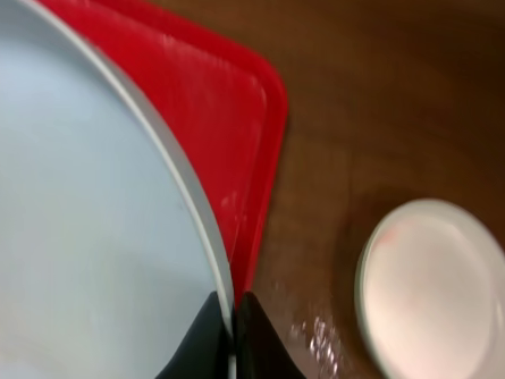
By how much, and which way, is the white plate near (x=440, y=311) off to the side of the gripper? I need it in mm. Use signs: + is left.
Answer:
-198
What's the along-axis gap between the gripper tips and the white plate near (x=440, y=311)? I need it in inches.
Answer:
7.5
